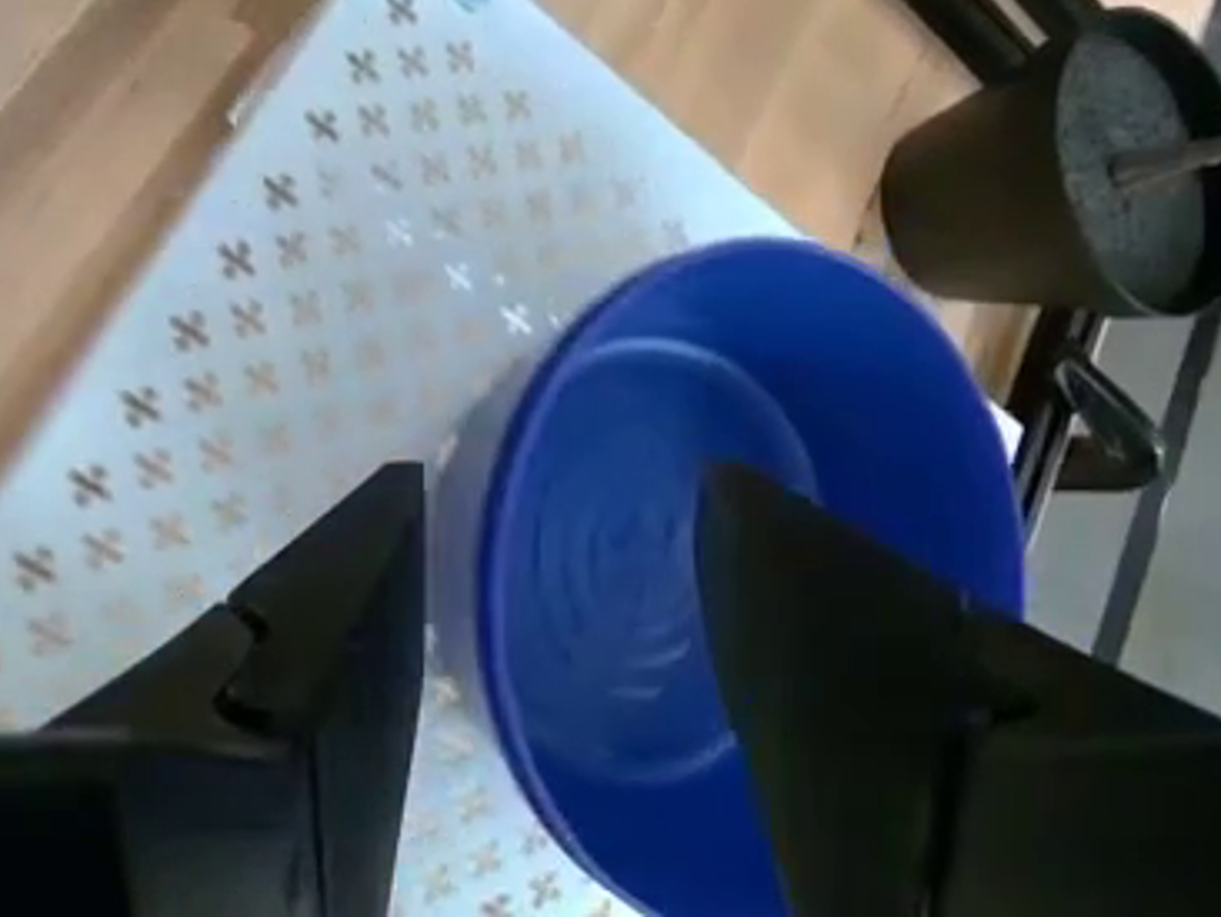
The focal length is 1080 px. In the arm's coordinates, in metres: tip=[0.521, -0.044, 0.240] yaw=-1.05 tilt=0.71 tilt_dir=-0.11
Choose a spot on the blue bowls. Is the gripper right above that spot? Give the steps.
Blue bowls: at (652, 491)
Where the gripper would land: (266, 517)
Gap right in the picture ≈ 0.082 m
Gap up in the picture ≈ 0.006 m
Picture right, in the arm's axes = (cos(yaw), sin(yaw)) = (cos(-1.05), sin(-1.05)) = (0.498, -0.867)
Picture up, in the arm's axes = (-sin(yaw), cos(yaw)) = (0.867, 0.498)
Move = gap right × picture right + gap up × picture up = 0.082 × (0.498, -0.867) + 0.006 × (0.867, 0.498) = (0.046, -0.068) m
New position = tip + move = (0.521, -0.044) + (0.046, -0.068) = (0.567, -0.112) m
Distance to move = √(0.046² + (-0.068)²) = 0.082 m
Lined up (within 0.02 m)? 0.082 ≥ 0.02, so no
